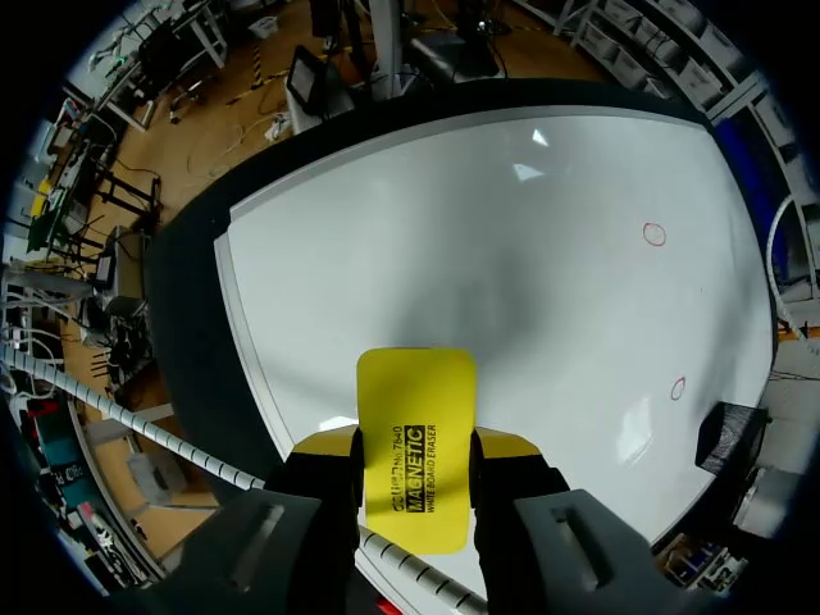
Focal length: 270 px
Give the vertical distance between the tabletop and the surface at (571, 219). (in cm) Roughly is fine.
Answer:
0cm.
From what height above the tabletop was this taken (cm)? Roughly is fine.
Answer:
18cm.
